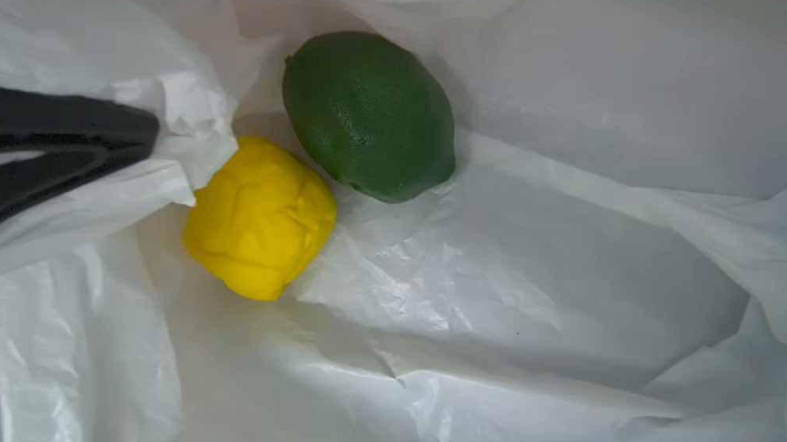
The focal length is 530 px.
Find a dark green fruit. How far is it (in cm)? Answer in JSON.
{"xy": [368, 107], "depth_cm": 22.4}
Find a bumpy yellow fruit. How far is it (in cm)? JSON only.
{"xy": [258, 228], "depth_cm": 23.7}
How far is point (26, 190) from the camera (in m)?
0.122
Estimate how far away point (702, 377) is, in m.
0.249
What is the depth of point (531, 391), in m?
0.261
